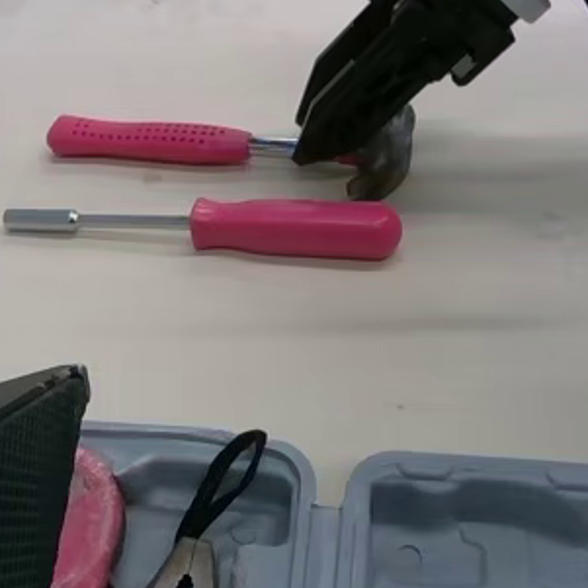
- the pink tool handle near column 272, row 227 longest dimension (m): 0.084
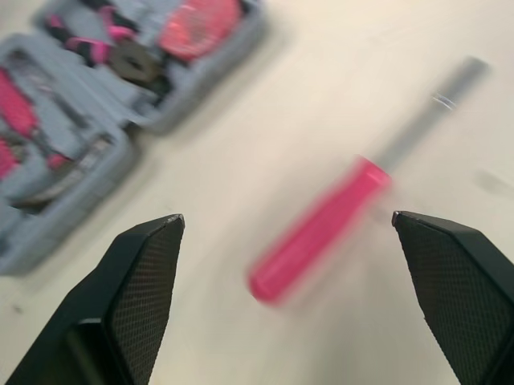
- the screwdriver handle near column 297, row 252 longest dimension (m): 0.085
